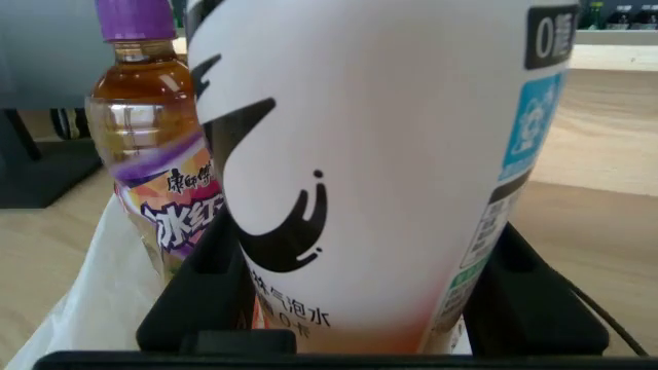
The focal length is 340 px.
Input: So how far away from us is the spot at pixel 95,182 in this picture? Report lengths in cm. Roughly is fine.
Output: 47 centimetres, roughly.
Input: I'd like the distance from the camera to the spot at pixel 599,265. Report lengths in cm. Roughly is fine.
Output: Around 31 centimetres.
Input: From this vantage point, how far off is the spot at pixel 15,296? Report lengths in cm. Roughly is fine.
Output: Around 30 centimetres.
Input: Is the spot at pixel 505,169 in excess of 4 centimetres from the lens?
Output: yep
